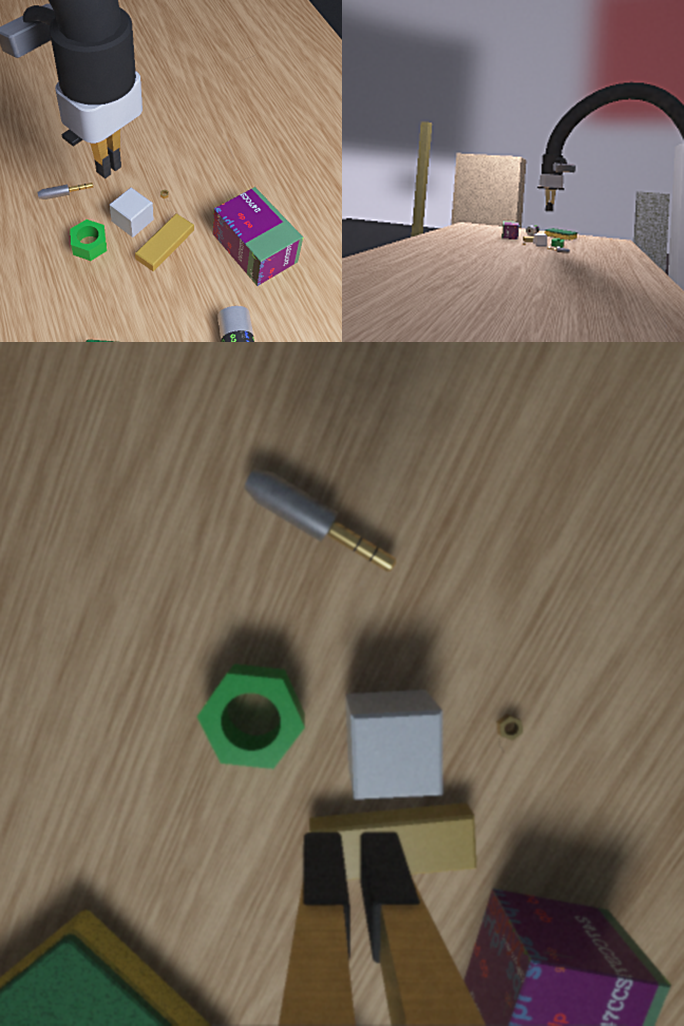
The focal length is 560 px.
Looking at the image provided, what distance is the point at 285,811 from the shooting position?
0.257 metres

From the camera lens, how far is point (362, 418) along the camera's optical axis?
0.220 m

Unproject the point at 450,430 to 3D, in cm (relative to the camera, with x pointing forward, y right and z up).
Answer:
(22.4, 4.2, 10.0)

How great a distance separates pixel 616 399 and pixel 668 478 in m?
0.037

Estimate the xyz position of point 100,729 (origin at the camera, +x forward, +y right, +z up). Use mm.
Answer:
(242, -108, -20)

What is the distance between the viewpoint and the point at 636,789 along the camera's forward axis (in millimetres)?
264

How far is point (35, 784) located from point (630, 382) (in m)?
0.300

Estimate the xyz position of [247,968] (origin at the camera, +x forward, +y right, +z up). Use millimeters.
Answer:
(275, -47, -142)

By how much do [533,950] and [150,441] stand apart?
255mm

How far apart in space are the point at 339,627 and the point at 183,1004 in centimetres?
20.2

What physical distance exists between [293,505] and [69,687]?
4.95 inches

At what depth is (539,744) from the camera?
0.841ft

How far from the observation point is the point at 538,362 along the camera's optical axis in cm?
22.0

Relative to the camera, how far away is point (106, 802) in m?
0.251

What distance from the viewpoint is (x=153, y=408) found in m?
0.214

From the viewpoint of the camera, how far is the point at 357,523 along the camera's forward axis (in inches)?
9.03

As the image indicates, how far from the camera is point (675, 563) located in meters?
0.241

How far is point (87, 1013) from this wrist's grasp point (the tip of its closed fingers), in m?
0.193

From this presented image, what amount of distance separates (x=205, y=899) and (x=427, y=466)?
21.9 centimetres
